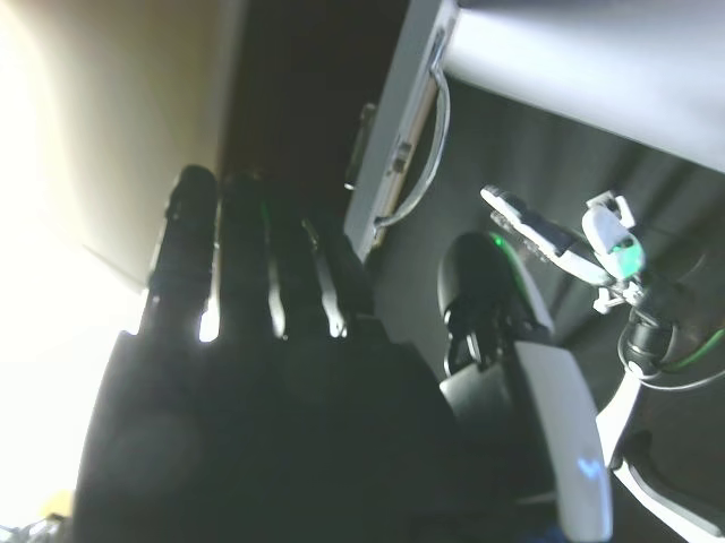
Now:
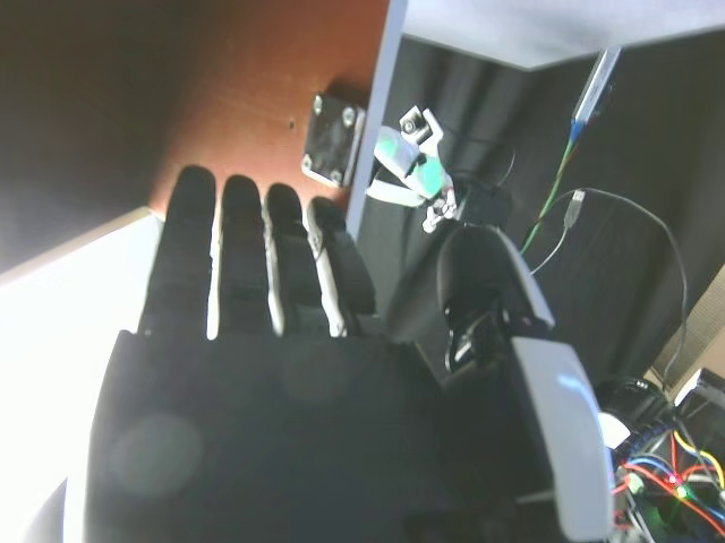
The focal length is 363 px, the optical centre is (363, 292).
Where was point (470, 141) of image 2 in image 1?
[653, 231]
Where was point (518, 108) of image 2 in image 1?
[715, 207]
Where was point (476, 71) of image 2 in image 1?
[674, 164]
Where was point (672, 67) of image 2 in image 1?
out of view
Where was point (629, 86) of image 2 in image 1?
out of view
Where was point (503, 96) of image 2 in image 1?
[700, 193]
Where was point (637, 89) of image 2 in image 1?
out of view
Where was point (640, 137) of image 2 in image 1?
out of view
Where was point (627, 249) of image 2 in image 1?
out of view
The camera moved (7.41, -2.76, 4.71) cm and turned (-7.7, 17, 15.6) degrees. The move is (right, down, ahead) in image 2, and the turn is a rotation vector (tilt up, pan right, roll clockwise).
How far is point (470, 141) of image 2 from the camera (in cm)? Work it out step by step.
Match in image 1: (653, 231)
Lens distortion: too large to triangulate
Depth: about 87.9 cm
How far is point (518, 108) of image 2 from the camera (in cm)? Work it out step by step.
Match in image 1: (715, 207)
Lens distortion: too large to triangulate
Depth: about 83.2 cm
